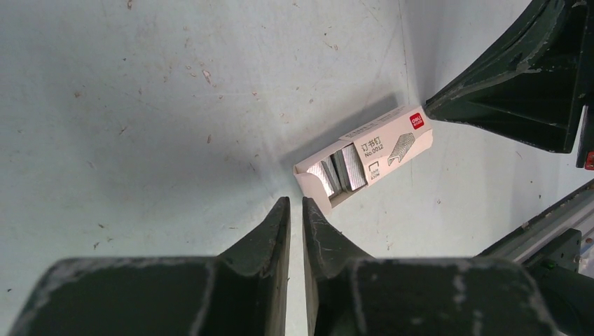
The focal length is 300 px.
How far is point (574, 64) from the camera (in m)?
0.119
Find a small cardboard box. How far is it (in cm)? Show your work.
Position in the image: (394, 136)
Opposite edges: (351, 131), (380, 178)
Size in pixels = sqrt((380 - 351)**2 + (178 - 131)**2) = 55 px
Real size ~ 3.2 cm
Depth = focal length * real size / size in pixels = 300 * 3.2 / 55 = 17.5 cm
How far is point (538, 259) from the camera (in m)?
0.327
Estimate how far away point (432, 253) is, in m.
0.242
